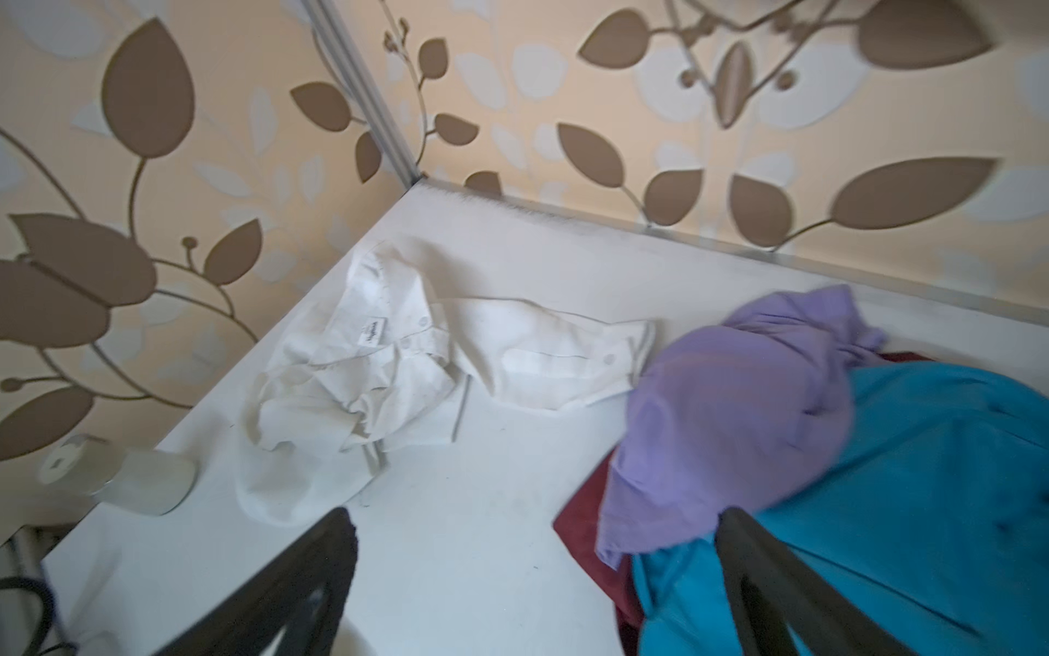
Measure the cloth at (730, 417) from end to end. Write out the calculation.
Actual span ≈ 28.5 cm
Edge pixels: (608, 479), (882, 343)
Span in the image = √((882 - 608)² + (479 - 343)²) = 306 px
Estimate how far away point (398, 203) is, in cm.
70.9
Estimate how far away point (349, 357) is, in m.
0.43
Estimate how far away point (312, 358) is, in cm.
41.9
